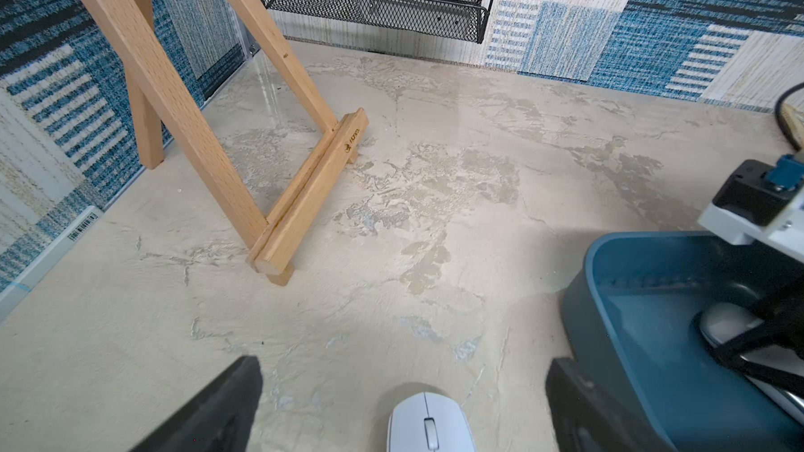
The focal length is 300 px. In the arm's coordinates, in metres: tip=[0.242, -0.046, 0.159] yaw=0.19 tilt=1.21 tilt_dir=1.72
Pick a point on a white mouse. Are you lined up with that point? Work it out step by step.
White mouse: at (432, 433)
Spot straight below the gripper: (387, 430)
Offset right in the image ≈ 0.028 m
Offset up in the image ≈ -0.002 m
Image right, in the arm's axes = (cos(yaw), sin(yaw)) = (cos(0.19), sin(0.19)) = (0.982, 0.189)
Image up, in the arm's axes = (-sin(yaw), cos(yaw)) = (-0.189, 0.982)
Move = offset right × image right + offset up × image up = 0.028 × (0.982, 0.189) + (-0.002) × (-0.189, 0.982) = (0.028, 0.003) m
Goal = tip + move = (0.242, -0.046) + (0.028, 0.003) = (0.270, -0.043) m
Length of the move = √(0.028² + 0.003²) = 0.028 m
Lined up (within 0.02 m)? 0.028 ≥ 0.02, so no
